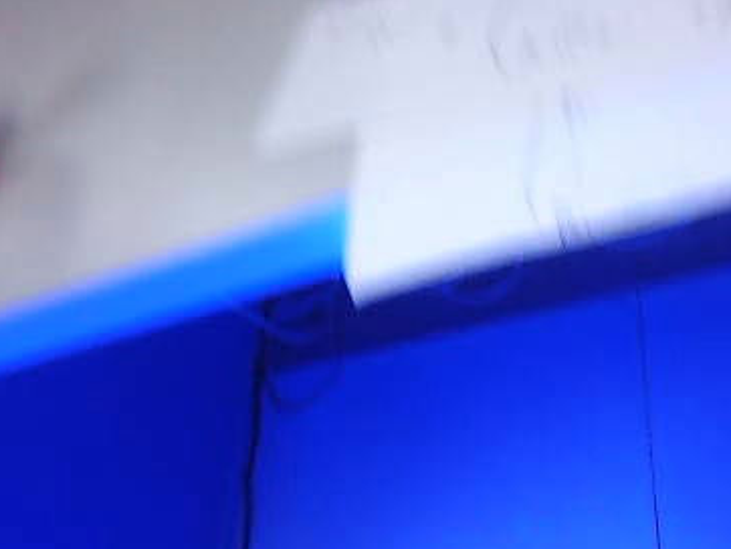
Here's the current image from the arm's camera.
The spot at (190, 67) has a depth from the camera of 33 cm.
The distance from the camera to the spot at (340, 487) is 54 cm.
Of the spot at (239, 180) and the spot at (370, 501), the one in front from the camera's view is the spot at (239, 180).
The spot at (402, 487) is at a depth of 51 cm.
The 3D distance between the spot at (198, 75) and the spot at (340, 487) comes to 29 cm.
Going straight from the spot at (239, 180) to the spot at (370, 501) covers 29 cm.
